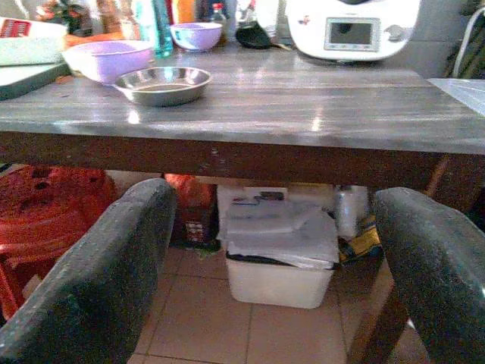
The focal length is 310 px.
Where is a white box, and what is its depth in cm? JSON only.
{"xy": [255, 282], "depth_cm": 92.5}
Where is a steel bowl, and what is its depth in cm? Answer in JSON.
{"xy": [148, 83], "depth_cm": 53.6}
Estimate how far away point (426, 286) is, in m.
0.07
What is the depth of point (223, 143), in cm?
39.8
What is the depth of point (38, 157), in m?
0.47
